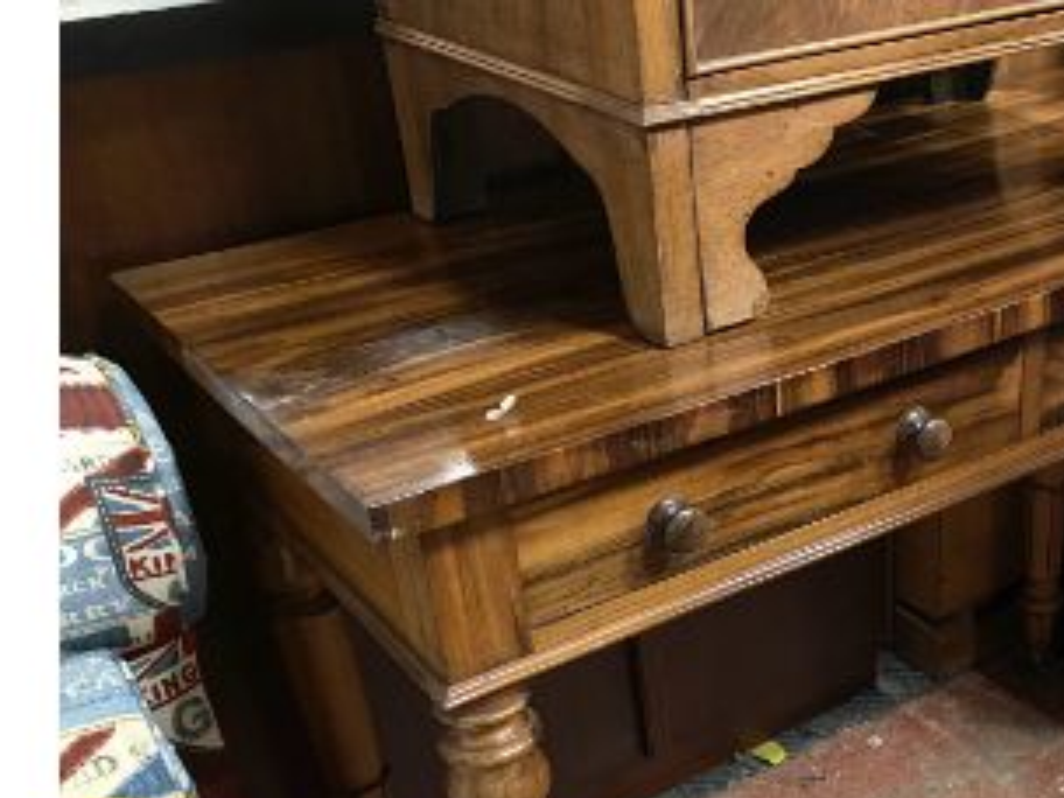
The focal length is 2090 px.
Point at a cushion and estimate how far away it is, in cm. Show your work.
Location: (120, 519)
Edge pixels: (99, 358), (138, 645)
Size in the image = sqrt((138 - 99)^2 + (645 - 358)^2) = 290 px
True size: about 25.0 cm
Depth = focal length * true size / size in the image = 2090 * 25.0 / 290 = 180.2 cm
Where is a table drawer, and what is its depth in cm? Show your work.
Location: (761, 484)
Edge pixels: (523, 575), (1020, 383)
Size in the image = sqrt((1020 - 523)^2 + (575 - 383)^2) = 533 px
True size: about 44.8 cm
Depth = focal length * true size / size in the image = 2090 * 44.8 / 533 = 175.7 cm
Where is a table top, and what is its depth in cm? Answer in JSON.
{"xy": [845, 278], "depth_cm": 186.5}
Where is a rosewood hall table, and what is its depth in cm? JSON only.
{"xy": [750, 449], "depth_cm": 174.7}
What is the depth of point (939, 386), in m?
1.841
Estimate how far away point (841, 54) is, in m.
1.765
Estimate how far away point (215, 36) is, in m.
1.946
